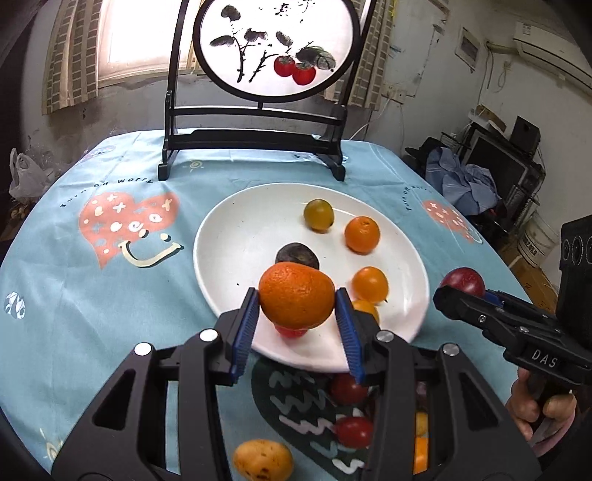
Q: What depth does the camera see the spot at (161, 181) at? Round it. Tell me briefly.
A: Somewhere near 0.32 metres.
Q: What is the depth value of the white plate @ (237, 237)? Round it. Answer in a sentence. Don't guess: give "n/a" if it isn't shown.
A: I'd estimate 0.25 metres.
Q: depth of the yellow-green fruit
Round it. Tell me briefly. Don't guess: give "n/a" if it isn't shown.
A: Estimated at 0.28 metres.
